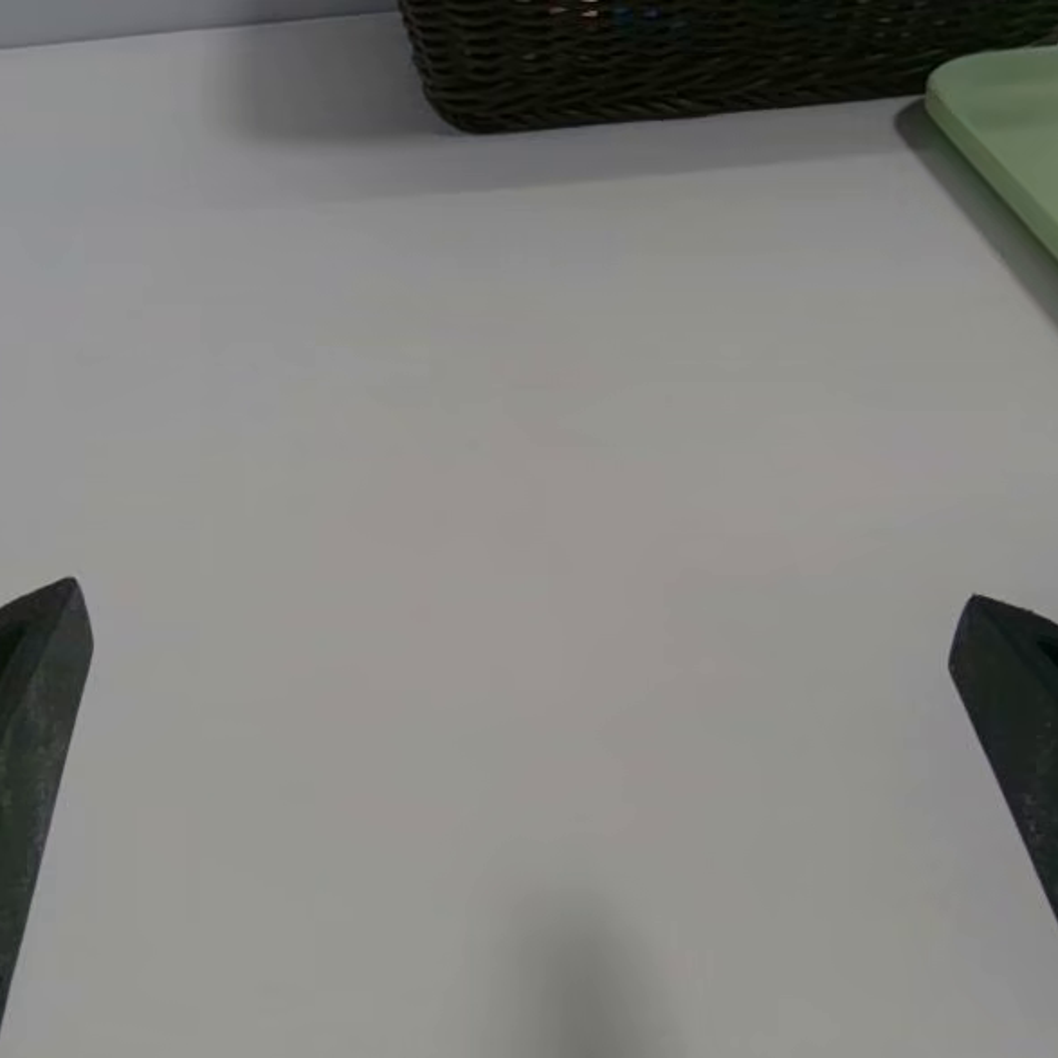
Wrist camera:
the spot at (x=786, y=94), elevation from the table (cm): 0.0
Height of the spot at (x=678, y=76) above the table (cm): 1.5
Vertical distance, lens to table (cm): 17.3
